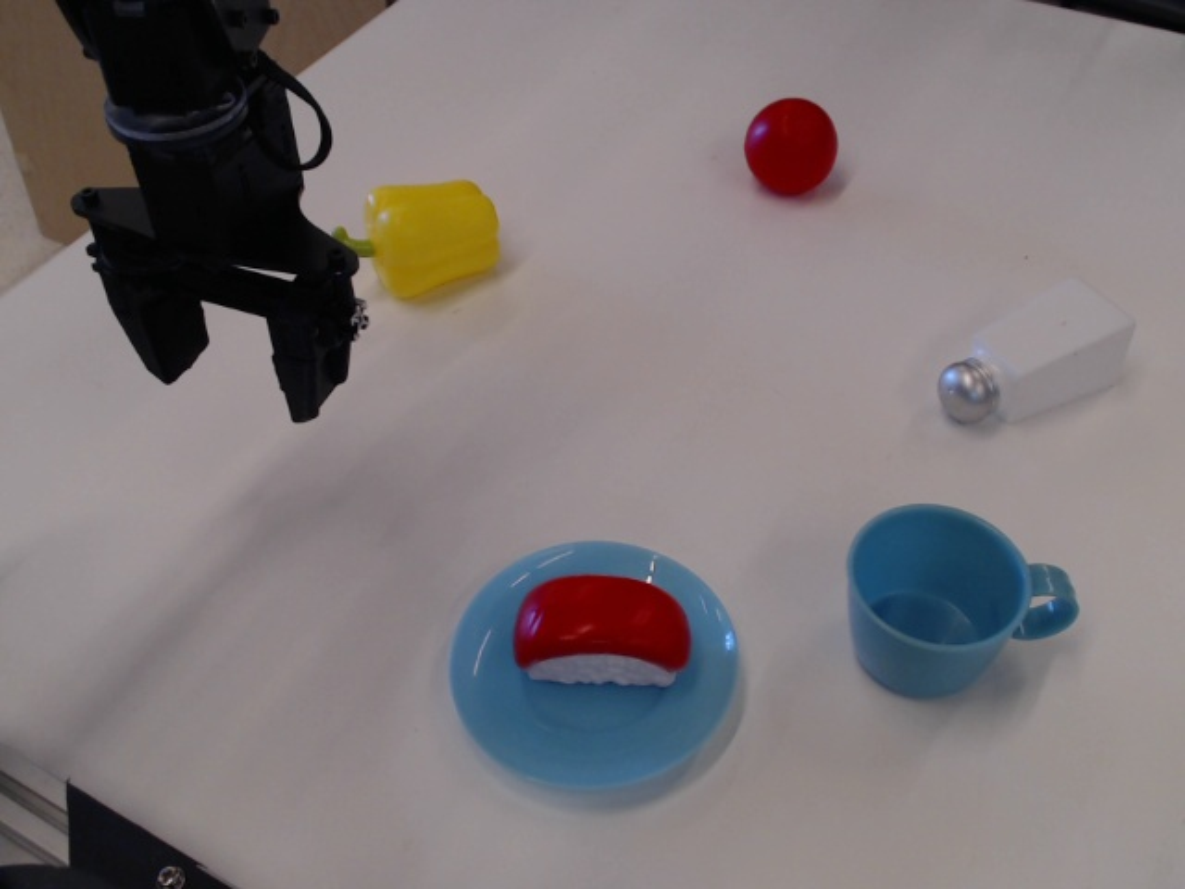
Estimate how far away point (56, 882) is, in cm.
25.4
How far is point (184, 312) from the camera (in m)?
0.398
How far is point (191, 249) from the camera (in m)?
0.348
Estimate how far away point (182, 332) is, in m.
0.400
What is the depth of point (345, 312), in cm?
35.7
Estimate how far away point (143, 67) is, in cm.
30.5
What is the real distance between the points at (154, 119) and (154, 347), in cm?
9.7
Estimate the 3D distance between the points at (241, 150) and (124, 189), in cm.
5.8
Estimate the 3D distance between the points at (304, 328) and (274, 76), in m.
0.077
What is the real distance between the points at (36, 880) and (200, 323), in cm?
21.1
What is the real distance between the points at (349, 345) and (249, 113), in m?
0.084
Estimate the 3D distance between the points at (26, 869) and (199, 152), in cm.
19.1
